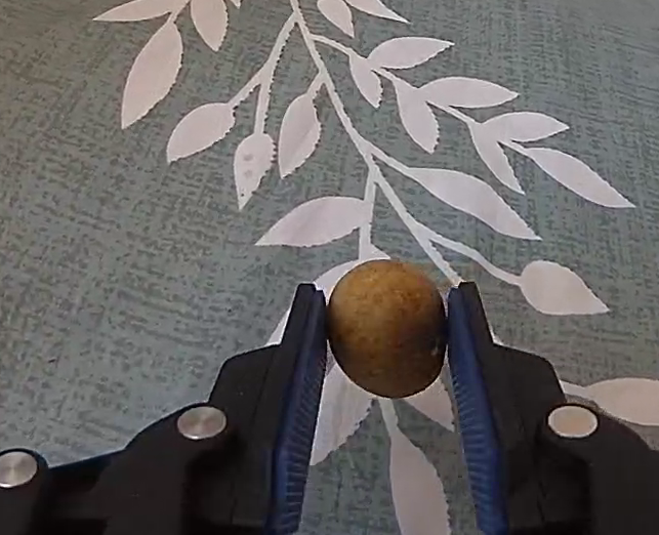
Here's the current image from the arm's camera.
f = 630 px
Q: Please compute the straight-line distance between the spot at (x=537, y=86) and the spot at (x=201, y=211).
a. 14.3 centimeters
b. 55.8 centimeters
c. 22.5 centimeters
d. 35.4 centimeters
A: a.
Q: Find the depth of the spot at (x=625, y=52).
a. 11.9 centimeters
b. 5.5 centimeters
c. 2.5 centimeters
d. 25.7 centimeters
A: d.
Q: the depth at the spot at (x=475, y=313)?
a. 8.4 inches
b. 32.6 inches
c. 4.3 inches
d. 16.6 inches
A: c.
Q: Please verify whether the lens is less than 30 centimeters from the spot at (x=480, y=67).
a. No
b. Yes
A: b.
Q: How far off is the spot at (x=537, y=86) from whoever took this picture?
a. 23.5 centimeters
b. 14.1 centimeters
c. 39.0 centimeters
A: a.
